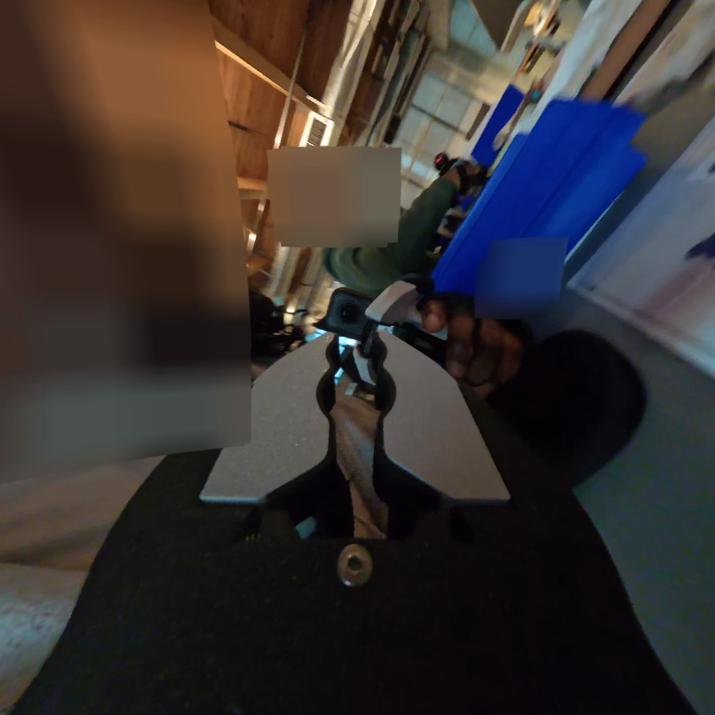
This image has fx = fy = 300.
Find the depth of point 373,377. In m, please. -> 0.168 m
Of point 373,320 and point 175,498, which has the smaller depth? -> point 175,498
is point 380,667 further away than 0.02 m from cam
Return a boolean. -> true
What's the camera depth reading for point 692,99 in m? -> 0.267 m
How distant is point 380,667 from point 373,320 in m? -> 0.134 m
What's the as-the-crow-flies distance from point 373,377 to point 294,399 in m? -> 0.085 m
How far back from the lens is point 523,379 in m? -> 0.255 m
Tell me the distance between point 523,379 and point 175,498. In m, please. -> 0.262 m
